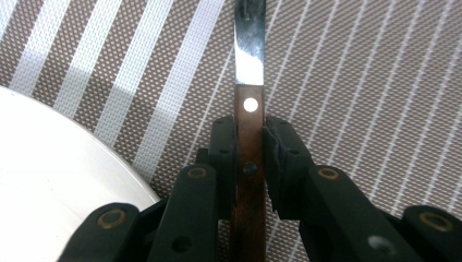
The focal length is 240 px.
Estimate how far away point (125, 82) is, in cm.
11.2
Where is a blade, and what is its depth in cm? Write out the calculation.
Pixel: (248, 25)
Edges: (234, 41), (263, 42)
Apparent span = √((263 − 234)² + (42 − 41)²) = 29 px
Real span ≈ 1.2 cm
Distance from the camera = focal length × real span / apparent span = 240 × 1.2 / 29 = 9.9 cm
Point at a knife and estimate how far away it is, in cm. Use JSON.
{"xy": [247, 233], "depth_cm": 9.0}
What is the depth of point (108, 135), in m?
0.111
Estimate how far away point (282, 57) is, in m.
0.114
